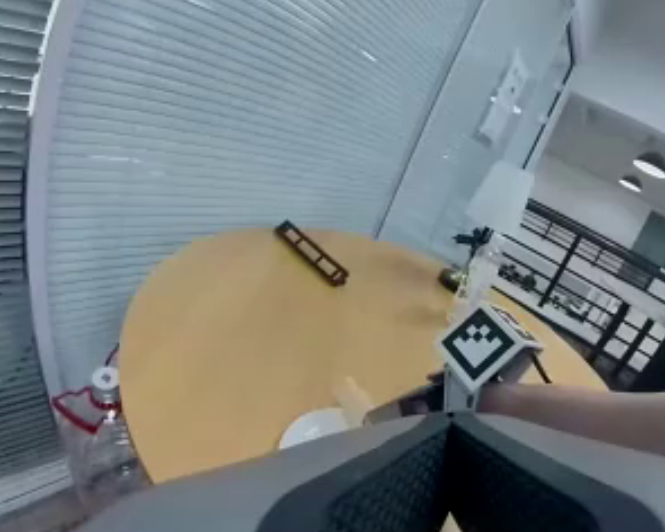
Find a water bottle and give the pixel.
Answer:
(102, 420)

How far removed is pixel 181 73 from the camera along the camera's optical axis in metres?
0.584

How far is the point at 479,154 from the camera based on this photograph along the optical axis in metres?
1.674

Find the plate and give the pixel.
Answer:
[316,431]

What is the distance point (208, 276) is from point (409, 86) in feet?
2.774

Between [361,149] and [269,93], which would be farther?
[361,149]

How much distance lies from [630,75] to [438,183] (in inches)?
91.88

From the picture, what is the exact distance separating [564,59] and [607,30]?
2.159ft

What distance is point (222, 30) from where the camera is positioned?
1.903 ft

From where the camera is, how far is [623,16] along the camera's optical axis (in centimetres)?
169.8

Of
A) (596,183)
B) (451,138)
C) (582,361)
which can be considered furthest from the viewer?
(596,183)

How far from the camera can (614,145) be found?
3020 mm

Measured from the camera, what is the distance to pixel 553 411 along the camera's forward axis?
0.237 m

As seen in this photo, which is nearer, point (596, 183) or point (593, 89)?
point (593, 89)

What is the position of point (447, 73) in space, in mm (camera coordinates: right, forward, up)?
(388, 1093, 719)

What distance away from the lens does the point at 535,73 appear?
1653mm

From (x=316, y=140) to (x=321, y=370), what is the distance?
62.6cm

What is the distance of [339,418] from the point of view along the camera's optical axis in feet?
1.341

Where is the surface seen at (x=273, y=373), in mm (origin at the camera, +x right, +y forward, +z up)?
(-81, 461, -140)
